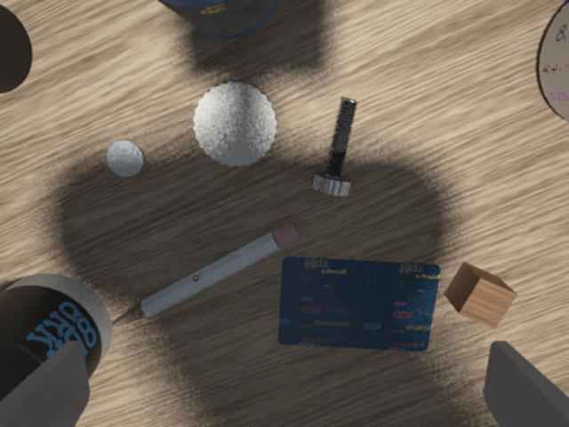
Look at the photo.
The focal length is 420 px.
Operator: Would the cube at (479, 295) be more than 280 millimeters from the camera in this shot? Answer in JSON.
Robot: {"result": false}
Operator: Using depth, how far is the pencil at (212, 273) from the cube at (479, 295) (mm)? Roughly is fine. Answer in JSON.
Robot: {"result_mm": 135}
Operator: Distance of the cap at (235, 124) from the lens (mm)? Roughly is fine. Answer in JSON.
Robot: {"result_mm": 193}
